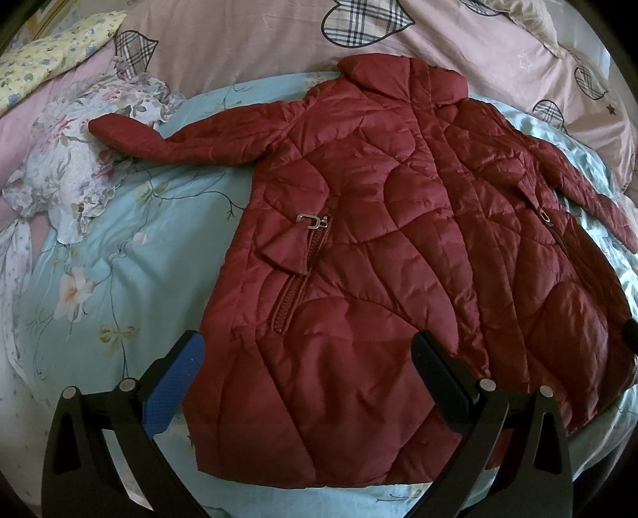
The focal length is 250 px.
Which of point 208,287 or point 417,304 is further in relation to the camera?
point 208,287

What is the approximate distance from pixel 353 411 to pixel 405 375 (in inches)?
1.69

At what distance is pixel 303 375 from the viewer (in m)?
0.144

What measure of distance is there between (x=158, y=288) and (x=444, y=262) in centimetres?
29.9

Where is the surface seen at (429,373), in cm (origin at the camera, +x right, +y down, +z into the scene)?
(4.9, 4.5, 8.3)

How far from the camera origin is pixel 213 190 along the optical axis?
1.047ft

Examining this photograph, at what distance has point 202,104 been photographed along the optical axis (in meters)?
0.430

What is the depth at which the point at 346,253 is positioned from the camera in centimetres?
21.5

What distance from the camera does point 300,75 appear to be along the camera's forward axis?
409 mm

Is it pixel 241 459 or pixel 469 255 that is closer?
pixel 241 459

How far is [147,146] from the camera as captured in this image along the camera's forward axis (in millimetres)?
306

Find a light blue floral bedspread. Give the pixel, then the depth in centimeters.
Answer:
(120,259), 26.8 centimeters

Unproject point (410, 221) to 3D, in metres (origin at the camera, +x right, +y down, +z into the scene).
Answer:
(0.102, -0.040, 0.228)

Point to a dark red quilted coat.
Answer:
(391, 247)

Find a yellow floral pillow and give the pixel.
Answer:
(52, 60)

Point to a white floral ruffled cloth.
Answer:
(80, 167)

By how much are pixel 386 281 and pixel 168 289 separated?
22.4 cm

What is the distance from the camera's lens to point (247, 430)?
11.9 centimetres

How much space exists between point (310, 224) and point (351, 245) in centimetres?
4.6

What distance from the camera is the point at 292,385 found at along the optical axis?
13.9cm
